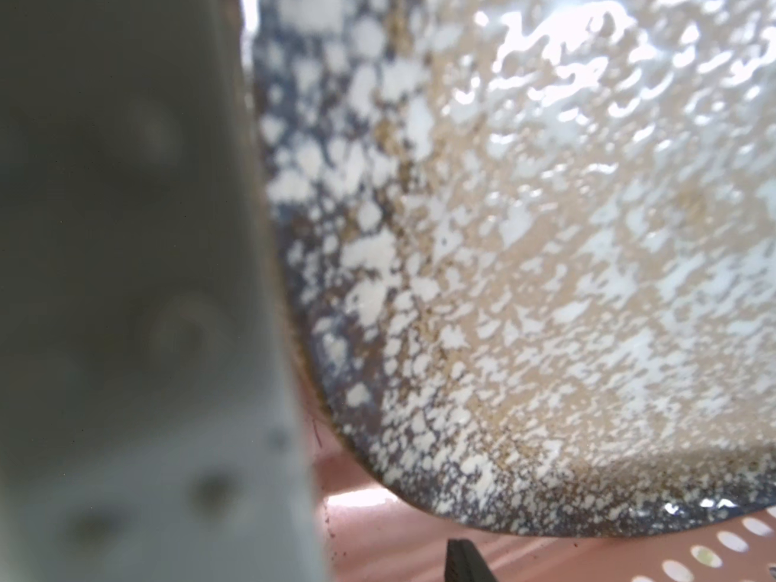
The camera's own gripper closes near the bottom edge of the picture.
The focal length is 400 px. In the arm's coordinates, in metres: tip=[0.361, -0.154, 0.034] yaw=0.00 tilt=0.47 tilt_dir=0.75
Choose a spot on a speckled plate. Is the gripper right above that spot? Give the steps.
Speckled plate: pixel (614, 210)
Going straight down, the gripper lands at: (352, 510)
Error right in the image ≈ 0.041 m
Error up in the image ≈ 0.076 m
Image right, in the arm's axes = (cos(yaw), sin(yaw)) = (cos(0.00), sin(0.00)) = (1.000, 0.000)
Image up, in the arm's axes = (-sin(yaw), cos(yaw)) = (0.000, 1.000)
Move = error right × image right + error up × image up = 0.041 × (1.000, 0.000) + 0.076 × (0.000, 1.000) = (0.041, 0.076) m
New position = tip + move = (0.361, -0.154) + (0.041, 0.076) = (0.402, -0.078) m
Length of the move = √(0.041² + 0.076²) = 0.086 m
Lined up (within 0.02 m)? 0.086 ≥ 0.02, so no
